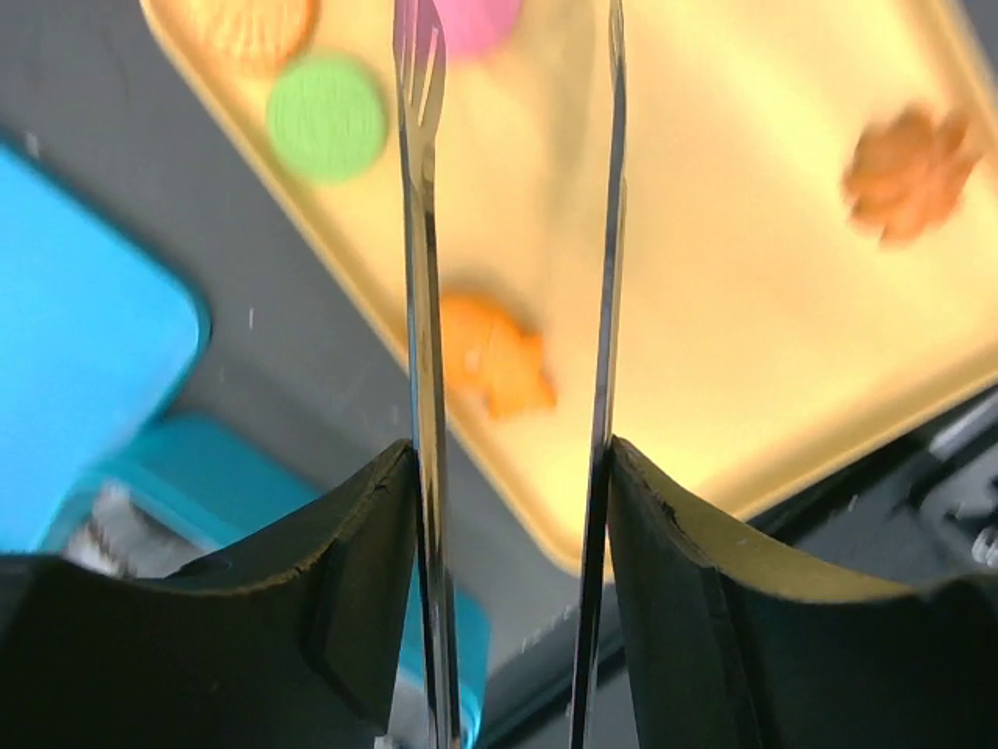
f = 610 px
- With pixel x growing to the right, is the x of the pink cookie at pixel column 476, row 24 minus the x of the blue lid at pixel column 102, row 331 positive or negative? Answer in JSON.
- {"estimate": "positive"}
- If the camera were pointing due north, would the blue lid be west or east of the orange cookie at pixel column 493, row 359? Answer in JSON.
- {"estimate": "west"}
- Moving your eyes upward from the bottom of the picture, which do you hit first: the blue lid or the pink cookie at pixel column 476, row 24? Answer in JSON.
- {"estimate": "the blue lid"}
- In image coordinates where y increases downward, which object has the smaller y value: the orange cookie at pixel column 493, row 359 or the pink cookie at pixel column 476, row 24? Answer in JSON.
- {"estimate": "the pink cookie"}
